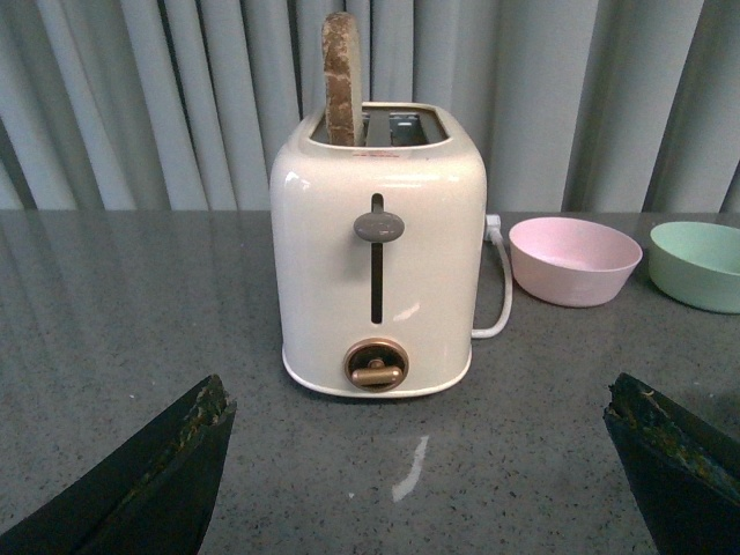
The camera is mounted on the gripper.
Camera-to-spot at pixel column 353, row 431 range?
(a) 28.9 cm
(b) 13.8 cm
a
Let me check the distance from the spot at pixel column 231, row 515 to the spot at pixel column 377, row 349.
(a) 11.7 cm
(b) 2.8 cm
(c) 5.7 cm
(d) 1.3 cm
a
Is the spot at pixel column 325, row 409 nearer the camera than the spot at pixel column 231, row 515, or is it the reverse?
(a) the spot at pixel column 231, row 515
(b) the spot at pixel column 325, row 409
a
Between the spot at pixel column 356, row 508 and the spot at pixel column 452, row 350, what's closest to the camera?
(a) the spot at pixel column 452, row 350
(b) the spot at pixel column 356, row 508
b
What's the z-distance of the spot at pixel column 458, row 296 from the camera?
(a) 44.3 cm
(b) 27.0 cm
(c) 119.8 cm
(d) 72.9 cm
b
How far away from the viewer does the spot at pixel column 377, row 349 sit?
(a) 71.4 cm
(b) 44.0 cm
(c) 27.1 cm
(d) 16.7 cm
c
Quick check: how far is the spot at pixel column 356, row 508 from the spot at pixel column 353, row 431?
(a) 20.0 cm
(b) 5.2 cm
(c) 10.2 cm
b
